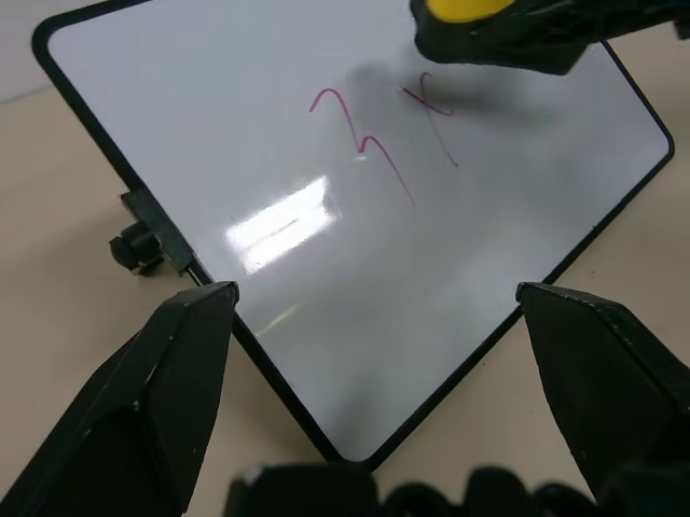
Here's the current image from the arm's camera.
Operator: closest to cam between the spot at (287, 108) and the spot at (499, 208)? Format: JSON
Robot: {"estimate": "spot at (287, 108)"}
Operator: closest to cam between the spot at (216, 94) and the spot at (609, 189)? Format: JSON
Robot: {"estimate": "spot at (216, 94)"}
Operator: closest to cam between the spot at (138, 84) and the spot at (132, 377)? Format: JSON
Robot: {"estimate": "spot at (132, 377)"}
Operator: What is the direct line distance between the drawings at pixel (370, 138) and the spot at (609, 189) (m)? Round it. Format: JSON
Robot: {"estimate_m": 0.15}
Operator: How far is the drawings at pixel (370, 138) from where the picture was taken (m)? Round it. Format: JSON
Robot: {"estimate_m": 0.19}
